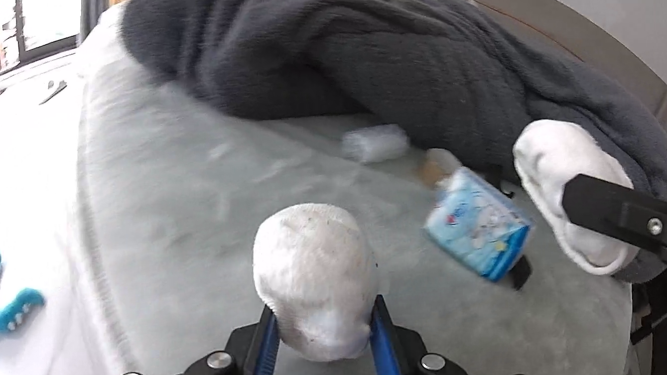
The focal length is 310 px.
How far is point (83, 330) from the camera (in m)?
0.123
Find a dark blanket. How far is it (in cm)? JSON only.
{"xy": [327, 36], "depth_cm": 22.2}
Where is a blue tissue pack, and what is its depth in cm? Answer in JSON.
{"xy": [475, 224], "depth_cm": 19.9}
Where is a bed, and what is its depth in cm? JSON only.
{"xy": [177, 204], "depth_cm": 18.0}
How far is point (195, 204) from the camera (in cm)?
18.3
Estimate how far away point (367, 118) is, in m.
0.344
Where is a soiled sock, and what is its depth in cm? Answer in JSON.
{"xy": [315, 280], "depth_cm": 10.1}
